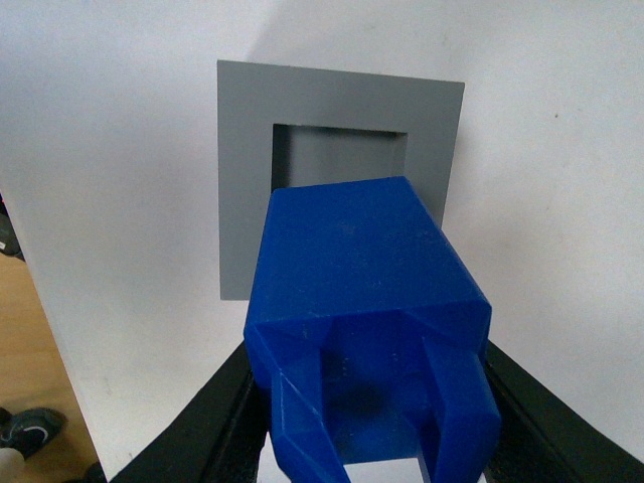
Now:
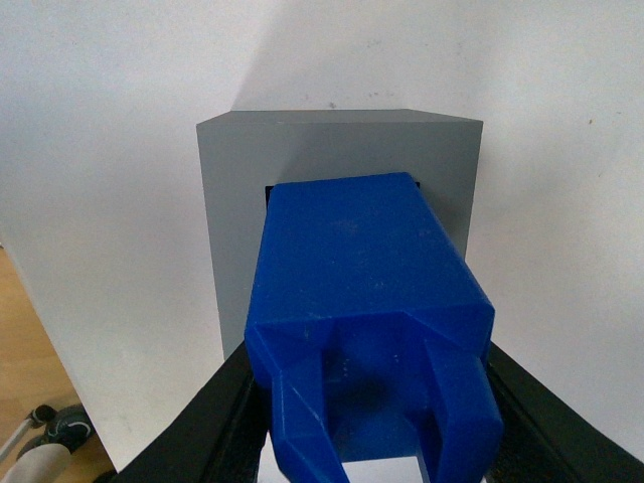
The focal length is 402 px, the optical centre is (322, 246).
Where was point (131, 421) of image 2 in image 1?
[112, 380]
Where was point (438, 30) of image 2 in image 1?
[426, 21]
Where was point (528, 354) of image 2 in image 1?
[497, 333]
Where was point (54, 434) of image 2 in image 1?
[8, 438]
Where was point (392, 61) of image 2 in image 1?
[385, 45]
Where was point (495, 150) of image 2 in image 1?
[472, 134]
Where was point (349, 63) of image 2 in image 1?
[346, 44]
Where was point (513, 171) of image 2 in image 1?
[488, 155]
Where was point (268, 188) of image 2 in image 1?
[274, 125]
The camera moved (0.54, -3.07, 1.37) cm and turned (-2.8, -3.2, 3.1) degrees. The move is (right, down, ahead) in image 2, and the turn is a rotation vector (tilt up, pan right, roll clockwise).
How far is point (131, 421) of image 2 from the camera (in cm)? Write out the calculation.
Same point in image 1: (112, 380)
Lens distortion: small
With the camera's turn undone = (112, 380) rotated by (2.8, 3.2, -3.1) degrees = (149, 365)
Shift in y = 365 - 421 = -56 px
Pixels from centre = 365 - 246 = 119 px
Depth = (focal length * move down - pixels from centre * move ahead) / shift = (402 * (-3.07) - 119 * 1.37) / (-56) = (-1234.14 - 163.03) / (-56) = -1397.17 / (-56) = 24.9 cm
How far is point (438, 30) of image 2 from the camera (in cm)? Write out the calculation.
Same point in image 1: (426, 21)
Lens distortion: small
With the camera's turn undone = (426, 21) rotated by (2.8, 3.2, -3.1) degrees = (440, -16)
Shift in y = -16 - 30 = -46 px
Pixels from centre = -16 - 246 = -262 px
Depth = (focal length * move down - pixels from centre * move ahead) / shift = (402 * (-3.07) - (-262) * 1.37) / (-46) = (-1234.14 - (-358.94)) / (-46) = -875.2 / (-46) = 19.0 cm
